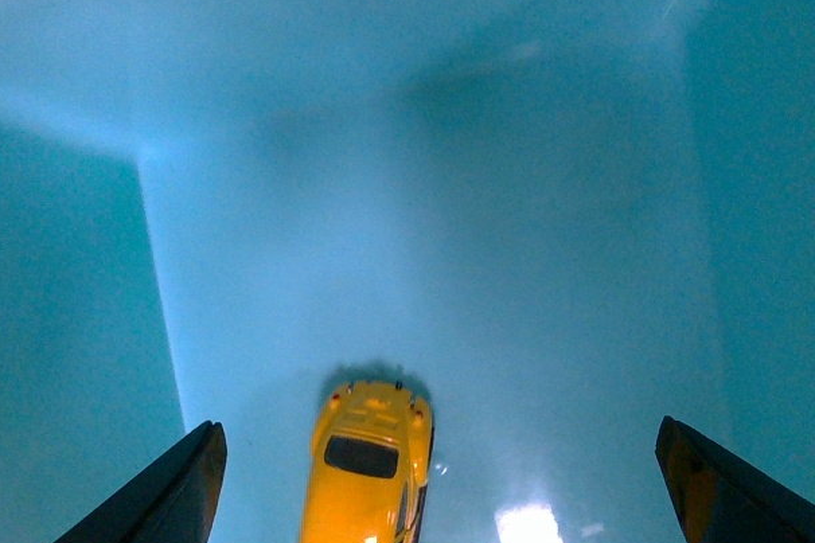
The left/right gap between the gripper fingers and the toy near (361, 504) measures 0.7 inches left.
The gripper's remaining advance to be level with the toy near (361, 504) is 2.0 inches.
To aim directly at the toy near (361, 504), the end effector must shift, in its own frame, down.
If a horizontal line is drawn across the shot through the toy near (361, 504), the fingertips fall above it.
